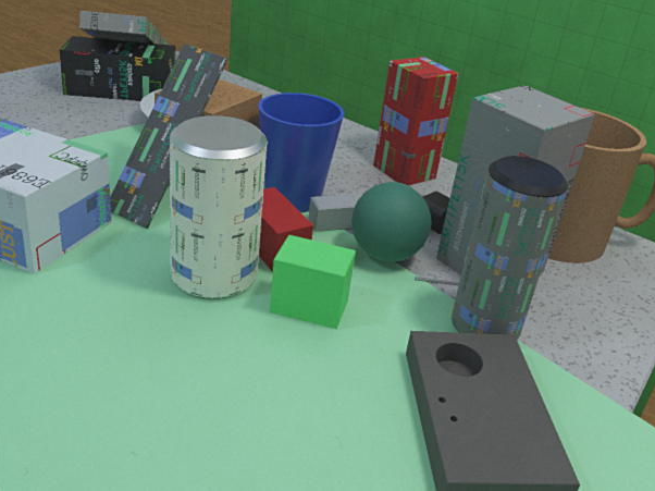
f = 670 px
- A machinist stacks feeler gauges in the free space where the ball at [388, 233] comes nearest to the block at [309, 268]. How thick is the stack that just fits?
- 4.5 centimeters.
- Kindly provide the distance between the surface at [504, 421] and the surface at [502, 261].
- 10.4 centimeters.
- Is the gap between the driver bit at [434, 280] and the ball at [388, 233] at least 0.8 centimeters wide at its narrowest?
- Yes.
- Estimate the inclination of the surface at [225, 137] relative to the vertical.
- 90 deg.
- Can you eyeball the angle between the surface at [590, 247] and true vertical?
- 1 deg.
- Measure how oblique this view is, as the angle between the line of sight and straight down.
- 57 deg.
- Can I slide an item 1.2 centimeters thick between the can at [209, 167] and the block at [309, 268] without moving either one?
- Yes.
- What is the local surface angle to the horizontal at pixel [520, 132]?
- 90 deg.
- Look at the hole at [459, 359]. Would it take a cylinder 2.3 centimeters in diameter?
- Yes.
